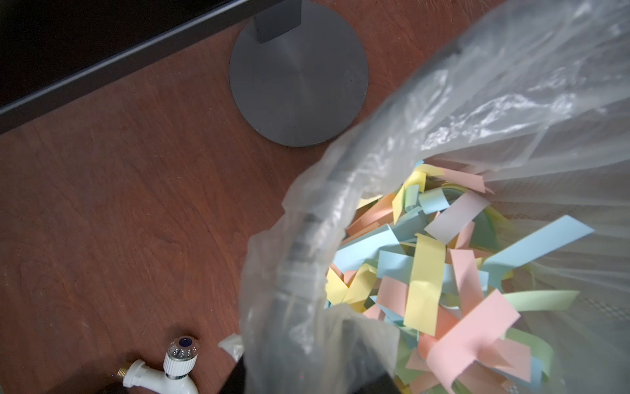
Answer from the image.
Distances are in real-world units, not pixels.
A straight line from the point at <377, 163> to the point at <495, 79> would be 47 mm long.
Measured in 3D, the distance from the point at <238, 36> to the point at <412, 214> is 313 mm.
Measured from the camera, the point at <412, 214> is 193 mm away.
From the viewpoint of this photo, the point at <495, 79> is 69 mm away.
From the point at <50, 165> to the point at <173, 124> it is 170 mm.
Measured from the camera, the point at <50, 165> is 297 mm away.
The distance between the lens and the point at <238, 36> is 304 mm.
Of the point at <173, 124> and the point at <377, 163>, the one sitting further away is the point at <173, 124>.
